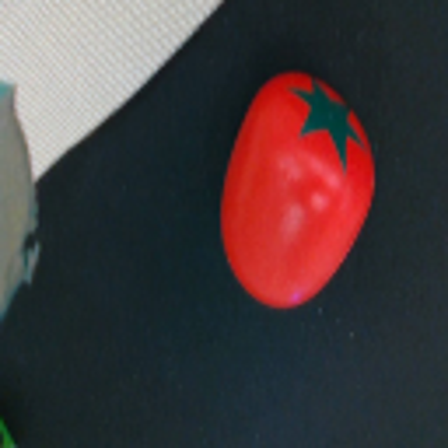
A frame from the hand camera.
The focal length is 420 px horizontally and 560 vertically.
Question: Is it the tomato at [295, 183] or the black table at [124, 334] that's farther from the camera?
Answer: The black table.

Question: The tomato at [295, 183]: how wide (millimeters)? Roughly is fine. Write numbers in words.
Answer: Forty-seven millimetres.

